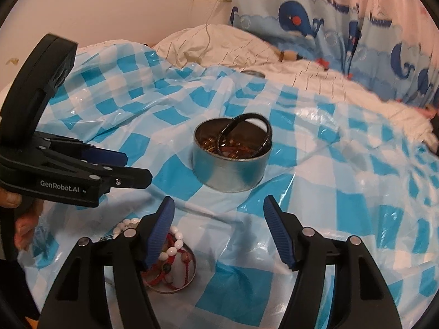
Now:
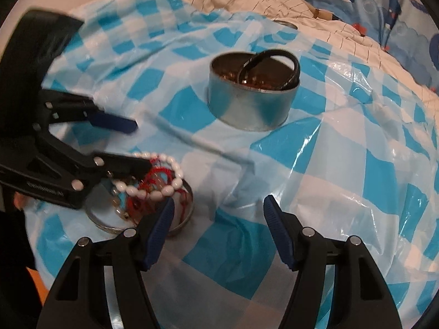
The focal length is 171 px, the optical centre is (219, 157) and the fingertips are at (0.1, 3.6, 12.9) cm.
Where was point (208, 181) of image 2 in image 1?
[205, 240]
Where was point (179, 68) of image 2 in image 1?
[162, 135]
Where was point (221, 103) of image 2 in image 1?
[205, 170]
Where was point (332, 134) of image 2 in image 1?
[304, 185]
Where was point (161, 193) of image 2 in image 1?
[167, 253]
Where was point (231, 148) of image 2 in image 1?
[221, 211]
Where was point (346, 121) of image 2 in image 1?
[316, 169]
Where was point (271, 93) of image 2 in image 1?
[249, 160]
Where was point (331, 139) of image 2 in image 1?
[304, 189]
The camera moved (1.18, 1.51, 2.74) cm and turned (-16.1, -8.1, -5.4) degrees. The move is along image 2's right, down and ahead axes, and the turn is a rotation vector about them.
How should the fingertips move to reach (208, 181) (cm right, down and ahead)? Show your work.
In image 1: (205, 240)
Lens distortion: too large to triangulate
Depth ~ 14.1 cm
Right of the camera = (x - centre x) * depth / focal length = (208 - 219) * 14.1 / 171 = -0.9 cm
Down from the camera = (y - centre y) * depth / focal length = (181 - 157) * 14.1 / 171 = 2.0 cm
From the fingertips = (right, down, depth) - fingertips = (-0.9, 2.0, 14.1) - (0.1, 3.6, 12.9) = (-1.0, -1.6, 1.2) cm
Between the fingers? no
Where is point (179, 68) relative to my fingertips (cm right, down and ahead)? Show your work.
In image 1: (162, 135)
Lens distortion: too large to triangulate
Depth ~ 20.3 cm
Right of the camera ~ -5.3 cm
Down from the camera ~ -11.9 cm
From the fingertips = (right, down, depth) - fingertips = (-5.3, -11.9, 20.3) - (0.1, 3.6, 12.9) = (-5.4, -15.5, 7.4) cm
Between the fingers? no
